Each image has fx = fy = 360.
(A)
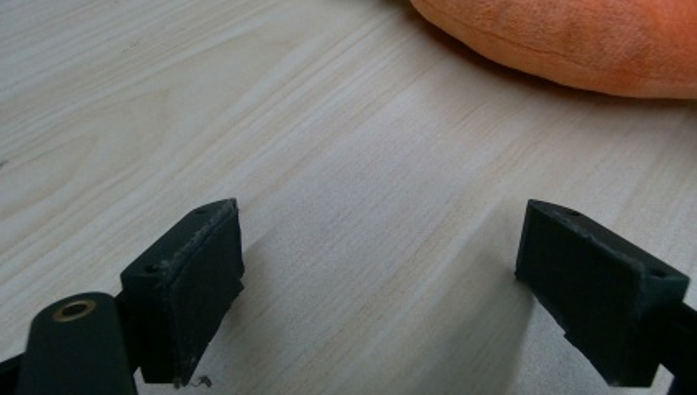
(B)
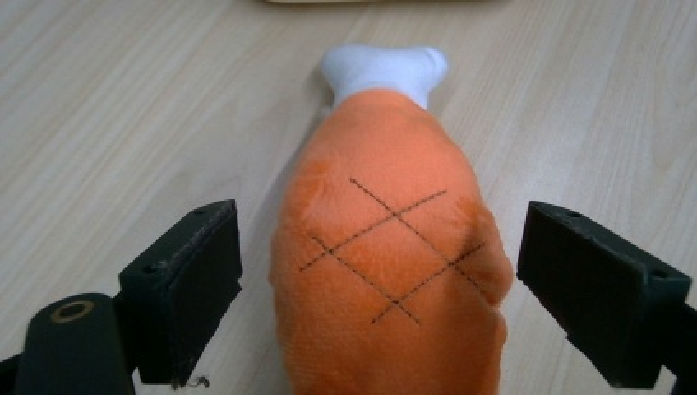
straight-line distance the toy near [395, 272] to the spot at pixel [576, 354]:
9.9 centimeters
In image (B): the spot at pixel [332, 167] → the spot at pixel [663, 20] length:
20.5 centimeters
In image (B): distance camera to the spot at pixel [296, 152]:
16.0 centimeters
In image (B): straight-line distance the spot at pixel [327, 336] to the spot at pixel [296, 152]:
8.6 centimeters
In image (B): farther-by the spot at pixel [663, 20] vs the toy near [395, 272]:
8.5 centimeters
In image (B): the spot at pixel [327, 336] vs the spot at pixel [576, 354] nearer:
the spot at pixel [327, 336]
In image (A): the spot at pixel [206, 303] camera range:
7.2 centimeters
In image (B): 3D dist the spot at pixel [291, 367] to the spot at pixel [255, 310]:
4.9 centimeters
